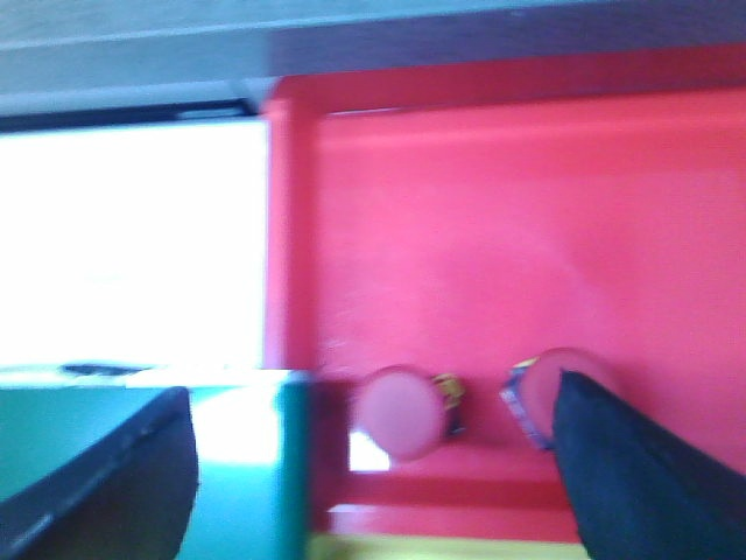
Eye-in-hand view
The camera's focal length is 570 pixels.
[INFO] the red tray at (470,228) offset from gripper (L/R) (centimeters; positive means left): -5
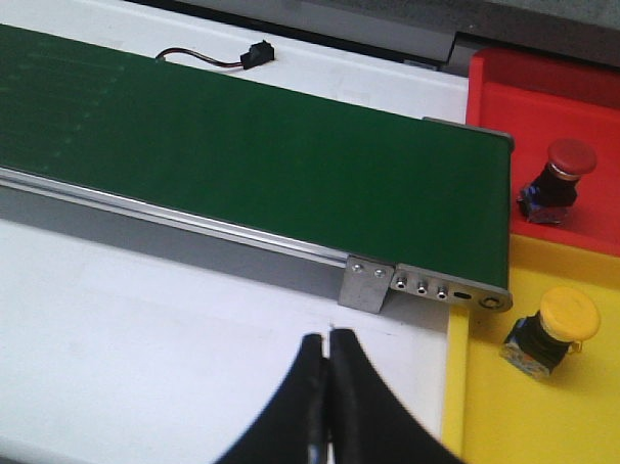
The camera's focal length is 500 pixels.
[INFO] the yellow button at (569,314) offset from gripper (L/R) (centimeters; positive means left): -15
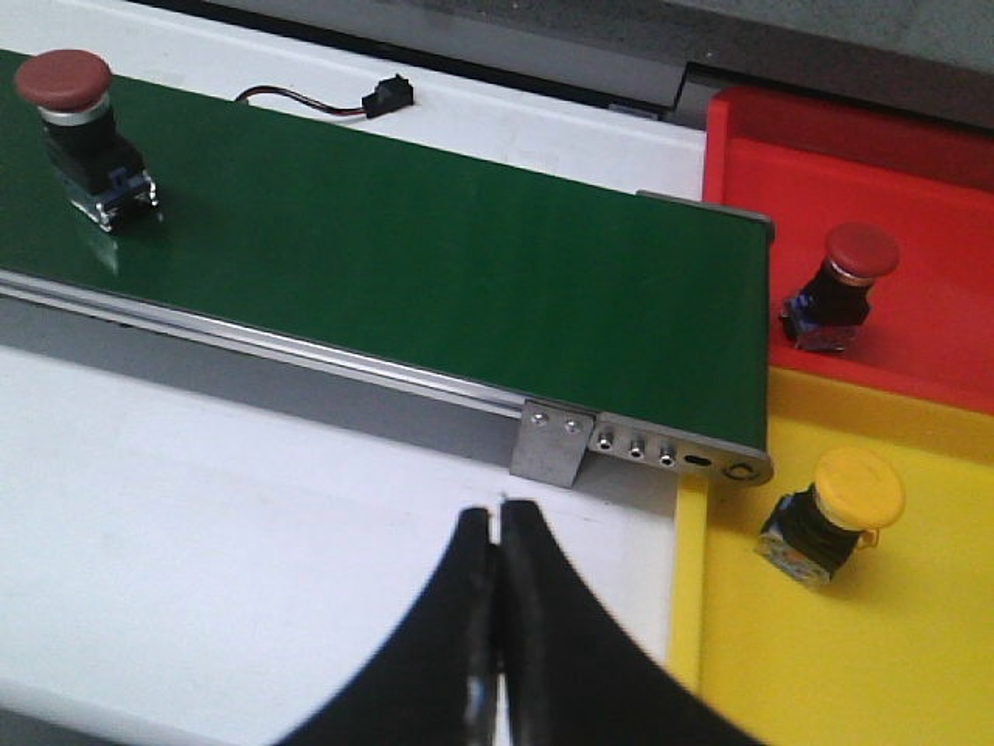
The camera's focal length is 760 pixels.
[INFO] the red button at (64,78) offset from gripper (L/R) (centimeters; count left as positive): 18
